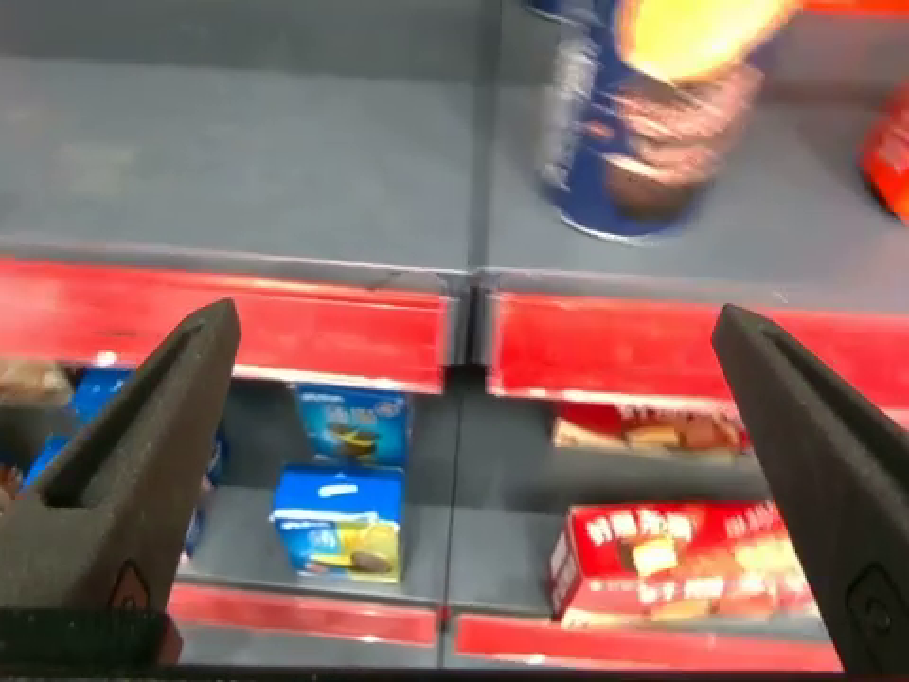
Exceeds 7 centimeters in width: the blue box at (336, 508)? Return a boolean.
true
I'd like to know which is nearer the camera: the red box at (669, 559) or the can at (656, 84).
can
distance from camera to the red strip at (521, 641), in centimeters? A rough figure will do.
51
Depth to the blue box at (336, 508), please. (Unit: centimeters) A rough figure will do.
47
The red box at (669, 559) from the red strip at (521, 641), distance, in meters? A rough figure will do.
0.14
